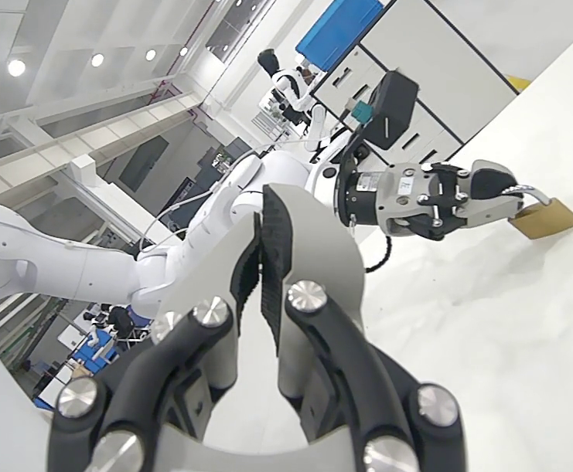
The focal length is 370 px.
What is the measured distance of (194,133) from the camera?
7.486 m

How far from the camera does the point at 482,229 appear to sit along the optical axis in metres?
0.448

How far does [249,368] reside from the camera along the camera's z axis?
2.302ft

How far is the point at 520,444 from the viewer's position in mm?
263

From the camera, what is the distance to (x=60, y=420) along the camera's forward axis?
3.09 inches

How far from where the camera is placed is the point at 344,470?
0.240ft

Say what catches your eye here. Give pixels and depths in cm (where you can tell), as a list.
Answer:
- blue panel [340,25]
- lock [545,220]: 35.1 cm

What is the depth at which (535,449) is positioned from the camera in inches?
9.97
